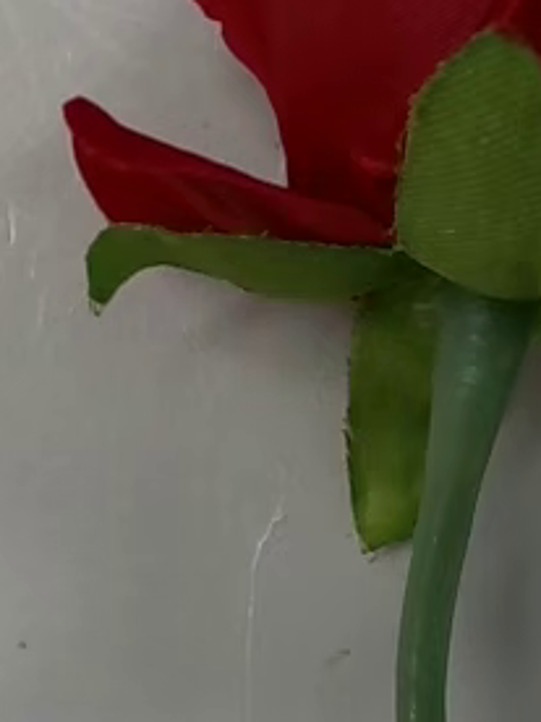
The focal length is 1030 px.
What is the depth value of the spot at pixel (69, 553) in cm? Close to 12.4 centimeters.
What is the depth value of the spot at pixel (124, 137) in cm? Close to 11.0 centimeters.
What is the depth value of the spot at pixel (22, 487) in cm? Close to 12.3 centimeters.
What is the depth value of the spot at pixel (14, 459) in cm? Close to 12.3 centimeters.
